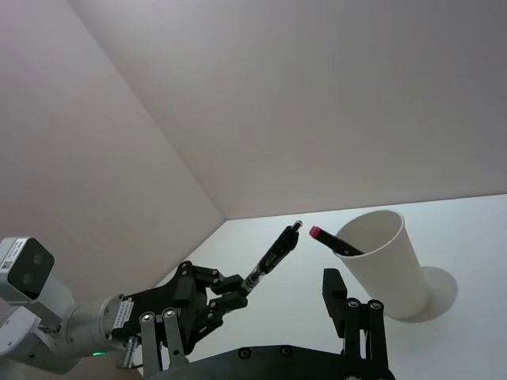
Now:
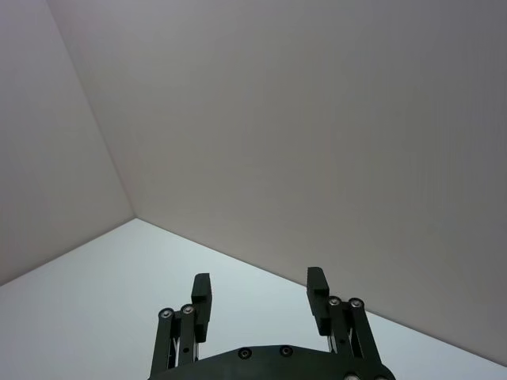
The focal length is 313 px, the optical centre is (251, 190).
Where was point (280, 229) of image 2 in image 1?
[338, 171]
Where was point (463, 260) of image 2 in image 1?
[469, 129]
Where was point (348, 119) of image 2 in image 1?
[357, 68]
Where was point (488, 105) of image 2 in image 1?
[435, 22]
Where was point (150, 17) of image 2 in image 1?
[202, 59]
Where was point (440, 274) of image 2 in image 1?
[459, 148]
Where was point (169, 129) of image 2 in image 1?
[234, 133]
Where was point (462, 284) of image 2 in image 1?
[476, 148]
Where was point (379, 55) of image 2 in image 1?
[360, 21]
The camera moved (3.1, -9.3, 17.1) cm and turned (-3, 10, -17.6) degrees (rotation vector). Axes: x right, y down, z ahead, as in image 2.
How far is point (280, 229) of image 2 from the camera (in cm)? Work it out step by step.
Same point in image 1: (338, 171)
Lens distortion: small
With the camera's turn undone = (338, 171) rotated by (3, -10, 17.6) degrees = (286, 174)
Parallax in y = 174 − 229 = -55 px
Pixels from centre = 174 − 190 = -16 px
Depth = (focal length × move down − pixels from centre × move ahead) / parallax = (313 × (-9.3) − (-16) × 17.1) / (-55) = (-2910.9 − (-273.6)) / (-55) = -2637.3 / (-55) = 48.0 cm
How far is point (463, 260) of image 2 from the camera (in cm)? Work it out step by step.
Same point in image 1: (469, 129)
Lens distortion: small
With the camera's turn undone = (469, 129) rotated by (3, -10, 17.6) degrees = (407, 174)
Parallax in y = 174 − 260 = -86 px
Pixels from centre = 174 − 190 = -16 px
Depth = (focal length × move down − pixels from centre × move ahead) / parallax = (313 × (-9.3) − (-16) × 17.1) / (-86) = (-2910.9 − (-273.6)) / (-86) = -2637.3 / (-86) = 30.7 cm
